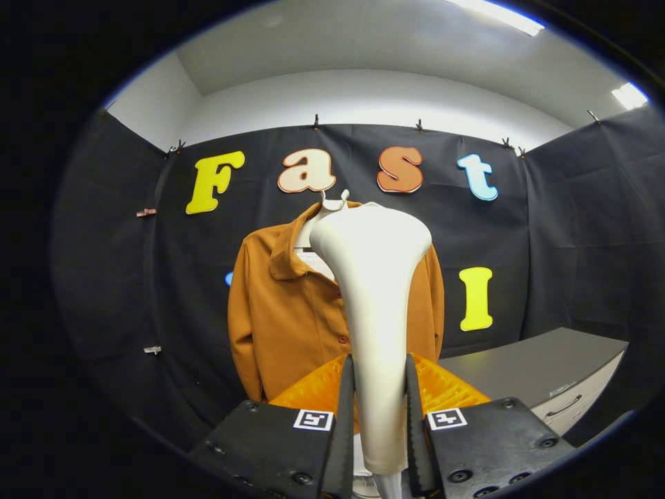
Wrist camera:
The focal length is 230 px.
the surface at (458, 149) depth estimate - 36.8 inches
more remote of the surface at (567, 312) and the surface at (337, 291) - The surface at (567, 312)
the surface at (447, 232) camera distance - 34.7 inches
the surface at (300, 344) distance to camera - 15.5 inches
